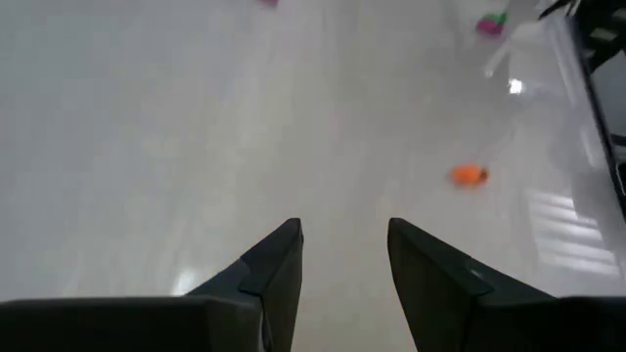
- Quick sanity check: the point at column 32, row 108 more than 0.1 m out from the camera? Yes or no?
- yes
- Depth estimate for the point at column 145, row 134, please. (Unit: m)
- 0.278 m
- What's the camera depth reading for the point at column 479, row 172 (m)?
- 0.345 m
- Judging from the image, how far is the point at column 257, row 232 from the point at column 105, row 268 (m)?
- 0.111 m
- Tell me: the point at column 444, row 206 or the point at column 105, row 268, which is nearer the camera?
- the point at column 105, row 268
